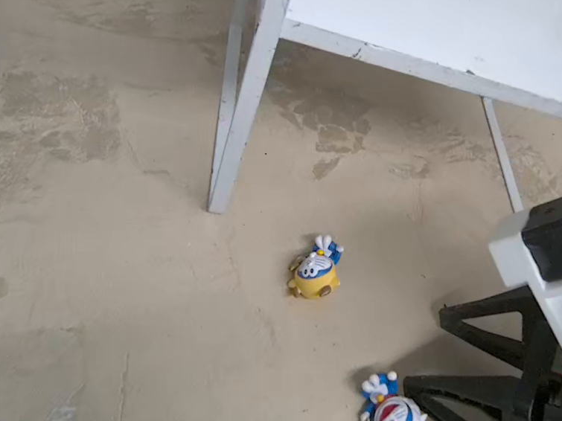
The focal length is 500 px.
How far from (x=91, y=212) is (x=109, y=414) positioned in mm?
124

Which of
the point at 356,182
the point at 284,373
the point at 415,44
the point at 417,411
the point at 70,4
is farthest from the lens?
the point at 70,4

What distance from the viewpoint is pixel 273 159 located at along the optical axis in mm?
415

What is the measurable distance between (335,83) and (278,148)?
0.357 ft

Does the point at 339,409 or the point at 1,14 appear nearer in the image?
the point at 339,409

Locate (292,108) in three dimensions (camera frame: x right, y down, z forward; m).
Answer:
(0.013, -0.086, 0.454)

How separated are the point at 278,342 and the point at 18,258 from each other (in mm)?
161

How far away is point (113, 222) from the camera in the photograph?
35.3 centimetres

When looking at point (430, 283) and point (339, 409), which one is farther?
point (430, 283)

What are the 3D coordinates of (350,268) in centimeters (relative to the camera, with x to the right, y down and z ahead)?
(5.5, 4.1, 37.7)

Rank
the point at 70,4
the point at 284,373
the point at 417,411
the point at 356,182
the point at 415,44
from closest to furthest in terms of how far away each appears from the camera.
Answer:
the point at 415,44
the point at 417,411
the point at 284,373
the point at 356,182
the point at 70,4

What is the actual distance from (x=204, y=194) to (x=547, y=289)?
243mm

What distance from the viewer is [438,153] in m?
0.47

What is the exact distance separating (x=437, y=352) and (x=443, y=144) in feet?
0.69

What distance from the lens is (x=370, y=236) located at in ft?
1.30

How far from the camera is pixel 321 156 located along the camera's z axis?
1.414 ft

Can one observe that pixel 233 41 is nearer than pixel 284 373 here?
No

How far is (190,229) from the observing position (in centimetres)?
36.3

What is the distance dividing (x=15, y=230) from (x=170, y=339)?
11.3cm

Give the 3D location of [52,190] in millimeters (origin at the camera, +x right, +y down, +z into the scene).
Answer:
(-145, -12, 356)

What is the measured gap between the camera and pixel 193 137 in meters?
0.41

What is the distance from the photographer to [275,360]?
326mm

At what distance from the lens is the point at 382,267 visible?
384mm
